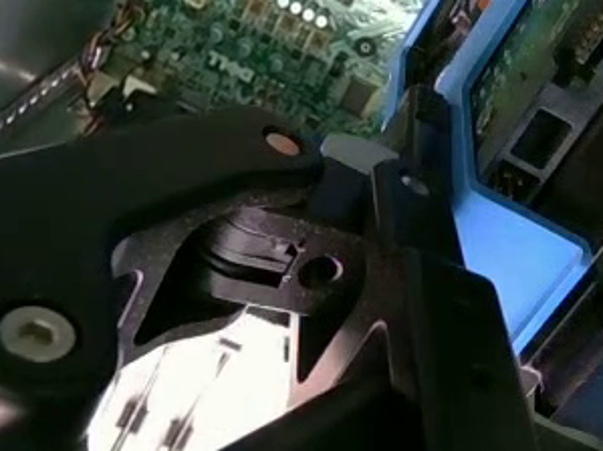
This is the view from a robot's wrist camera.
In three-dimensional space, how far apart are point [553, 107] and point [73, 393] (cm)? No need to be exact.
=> About 9 centimeters
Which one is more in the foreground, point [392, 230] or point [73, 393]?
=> Point [73, 393]
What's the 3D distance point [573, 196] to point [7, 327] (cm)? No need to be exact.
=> About 10 centimeters
